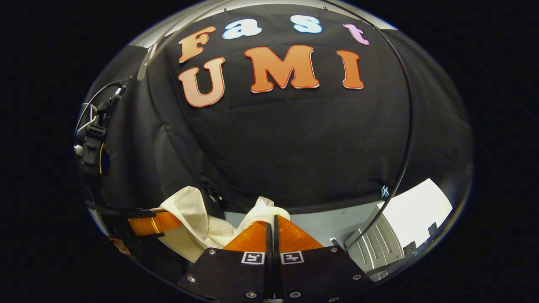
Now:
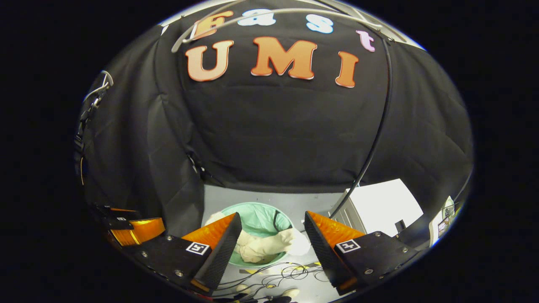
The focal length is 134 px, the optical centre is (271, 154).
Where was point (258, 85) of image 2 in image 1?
[262, 103]
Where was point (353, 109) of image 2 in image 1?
[367, 112]
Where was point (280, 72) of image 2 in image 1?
[282, 85]
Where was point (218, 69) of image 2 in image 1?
[215, 91]
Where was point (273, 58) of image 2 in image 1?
[270, 70]
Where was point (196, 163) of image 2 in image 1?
[212, 193]
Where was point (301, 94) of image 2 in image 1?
[310, 106]
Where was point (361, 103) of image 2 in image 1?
[374, 104]
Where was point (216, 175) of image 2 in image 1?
[235, 202]
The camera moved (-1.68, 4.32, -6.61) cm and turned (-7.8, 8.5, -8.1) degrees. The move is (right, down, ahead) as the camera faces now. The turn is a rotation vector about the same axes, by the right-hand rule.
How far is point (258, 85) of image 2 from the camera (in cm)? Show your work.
Same point in image 1: (262, 103)
Lens distortion: too large to triangulate
Depth by eye: about 64.3 cm
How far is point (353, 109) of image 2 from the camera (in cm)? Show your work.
Same point in image 1: (367, 112)
Lens distortion: too large to triangulate
Depth by eye: about 73.0 cm
